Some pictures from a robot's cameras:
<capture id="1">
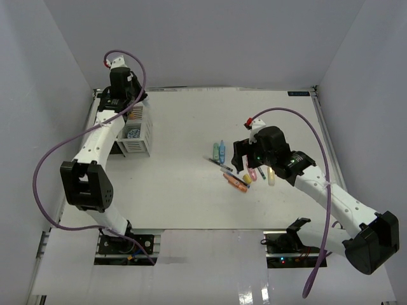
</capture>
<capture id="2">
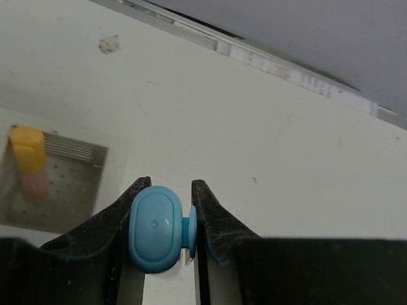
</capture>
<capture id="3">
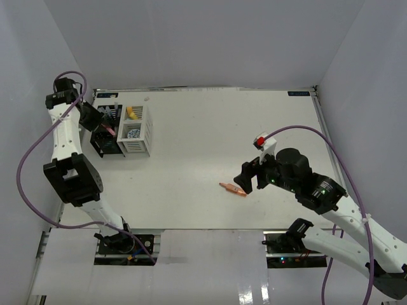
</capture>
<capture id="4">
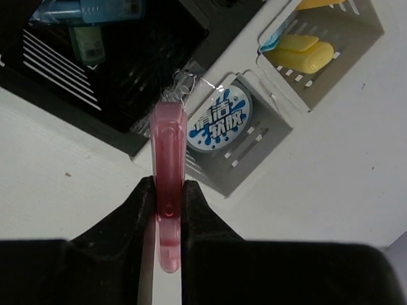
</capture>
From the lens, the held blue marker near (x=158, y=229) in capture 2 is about 10.0 cm away.
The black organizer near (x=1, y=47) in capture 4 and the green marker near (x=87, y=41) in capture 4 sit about 10.4 cm from each other.
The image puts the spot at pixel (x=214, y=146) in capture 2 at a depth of 44.4 cm.
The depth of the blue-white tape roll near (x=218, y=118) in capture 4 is 26.0 cm.
